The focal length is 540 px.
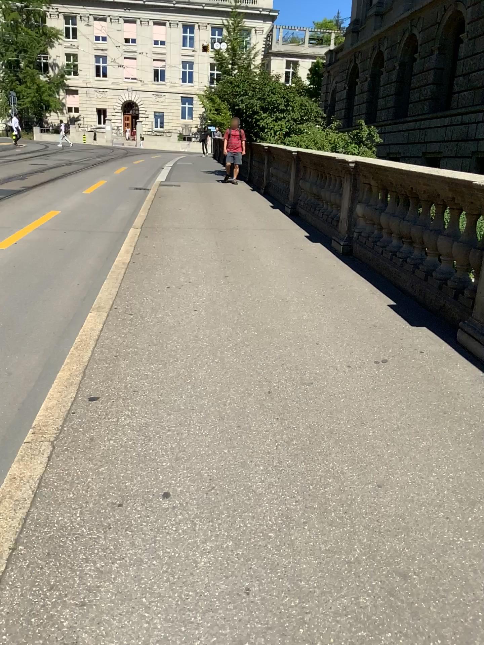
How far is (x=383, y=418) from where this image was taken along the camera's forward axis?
272 centimetres

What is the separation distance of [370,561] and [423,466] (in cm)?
65

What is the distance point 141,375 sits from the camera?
3.12m

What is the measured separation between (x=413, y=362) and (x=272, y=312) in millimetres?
1236

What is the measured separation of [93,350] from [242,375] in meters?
1.00

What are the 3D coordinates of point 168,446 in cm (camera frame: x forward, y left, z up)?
(244, 34, -57)

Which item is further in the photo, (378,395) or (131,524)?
(378,395)

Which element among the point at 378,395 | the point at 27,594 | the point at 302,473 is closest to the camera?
the point at 27,594

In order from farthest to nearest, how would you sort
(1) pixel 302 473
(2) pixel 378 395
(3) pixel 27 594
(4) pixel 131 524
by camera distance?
1. (2) pixel 378 395
2. (1) pixel 302 473
3. (4) pixel 131 524
4. (3) pixel 27 594

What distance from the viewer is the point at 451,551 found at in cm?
186

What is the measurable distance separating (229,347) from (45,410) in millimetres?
1276

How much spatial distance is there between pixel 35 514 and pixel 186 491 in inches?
22.3

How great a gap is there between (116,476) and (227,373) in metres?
1.12

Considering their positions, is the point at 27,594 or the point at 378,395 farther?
the point at 378,395

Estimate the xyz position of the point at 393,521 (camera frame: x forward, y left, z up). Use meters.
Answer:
(2.00, -0.56, -0.75)

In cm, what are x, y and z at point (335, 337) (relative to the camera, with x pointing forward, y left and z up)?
(378, -65, -12)

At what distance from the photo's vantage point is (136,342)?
357 cm

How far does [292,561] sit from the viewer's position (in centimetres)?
182

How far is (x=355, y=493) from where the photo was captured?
2.15m

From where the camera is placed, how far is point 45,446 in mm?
2422

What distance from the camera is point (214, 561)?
1.80 m

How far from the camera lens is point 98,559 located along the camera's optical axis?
1788 millimetres
